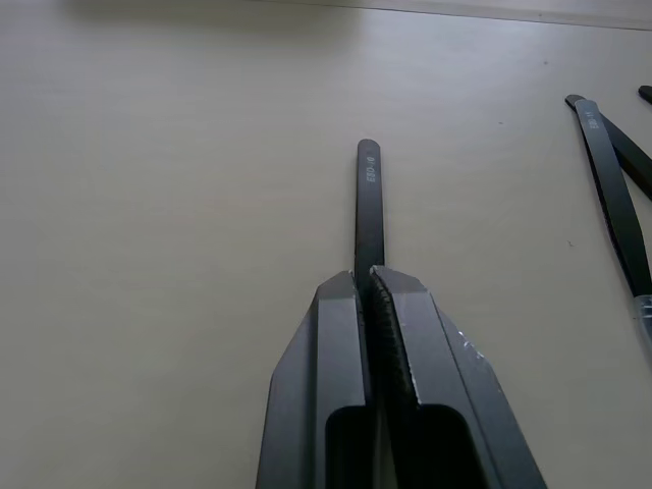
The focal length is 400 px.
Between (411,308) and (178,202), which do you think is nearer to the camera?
(411,308)

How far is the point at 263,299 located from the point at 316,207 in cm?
3.4

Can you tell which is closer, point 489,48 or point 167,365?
point 167,365

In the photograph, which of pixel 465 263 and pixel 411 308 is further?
pixel 465 263

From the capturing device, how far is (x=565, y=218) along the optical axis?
0.124 meters

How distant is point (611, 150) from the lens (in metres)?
0.141

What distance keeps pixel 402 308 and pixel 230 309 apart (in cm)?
4.7

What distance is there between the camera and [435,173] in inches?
5.18

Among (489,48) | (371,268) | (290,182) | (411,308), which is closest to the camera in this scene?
(411,308)

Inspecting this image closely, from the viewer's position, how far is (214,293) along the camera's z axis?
103mm

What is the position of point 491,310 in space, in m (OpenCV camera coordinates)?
(0.043, 0.017, 0.104)

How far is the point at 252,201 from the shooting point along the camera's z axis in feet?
0.399

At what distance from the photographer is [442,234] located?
0.117 meters

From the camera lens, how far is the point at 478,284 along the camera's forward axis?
10.8cm

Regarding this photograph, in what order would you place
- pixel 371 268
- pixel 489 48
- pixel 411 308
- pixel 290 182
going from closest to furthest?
1. pixel 411 308
2. pixel 371 268
3. pixel 290 182
4. pixel 489 48

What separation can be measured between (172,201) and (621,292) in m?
0.131

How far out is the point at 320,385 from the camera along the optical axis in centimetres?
6.2

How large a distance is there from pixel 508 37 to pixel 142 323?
20.2 centimetres

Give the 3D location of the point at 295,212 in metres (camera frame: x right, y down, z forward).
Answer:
(-0.009, -0.009, 0.120)

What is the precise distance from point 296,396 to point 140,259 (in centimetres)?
6.8

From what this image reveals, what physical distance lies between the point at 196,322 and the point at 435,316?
5.8 centimetres

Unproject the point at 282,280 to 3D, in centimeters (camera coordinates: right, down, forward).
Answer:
(-1.1, 1.0, 10.6)

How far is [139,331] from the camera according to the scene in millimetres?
97
